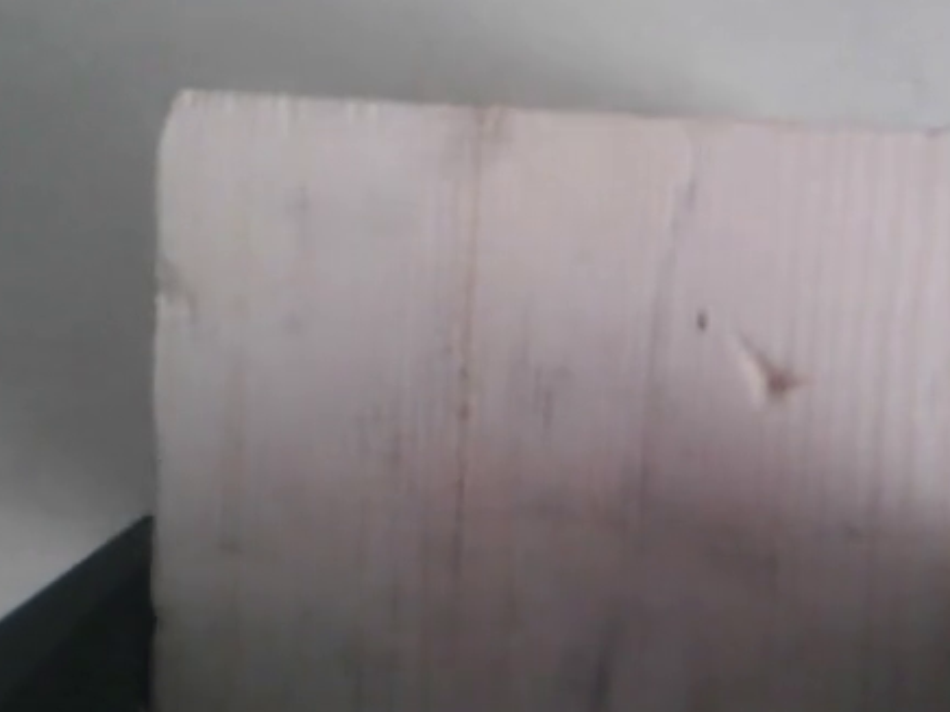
Q1. What is the full left/right, up/down, forward/back move of the jaws toward the cube?
(A) right by 0.1 centimetres / up by 2.4 centimetres / back by 1.8 centimetres (B) right by 0.1 centimetres / down by 2.4 centimetres / back by 1.8 centimetres
A1. A

